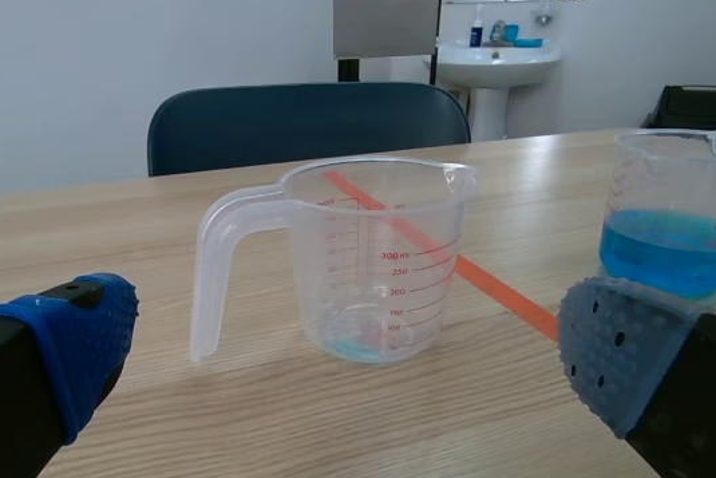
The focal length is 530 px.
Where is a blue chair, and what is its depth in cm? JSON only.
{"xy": [307, 125], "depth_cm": 73.5}
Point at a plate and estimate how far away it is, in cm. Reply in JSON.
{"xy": [387, 14], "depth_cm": 127.4}
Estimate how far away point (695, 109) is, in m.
1.922
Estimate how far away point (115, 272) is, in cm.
37.9
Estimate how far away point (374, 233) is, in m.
0.220
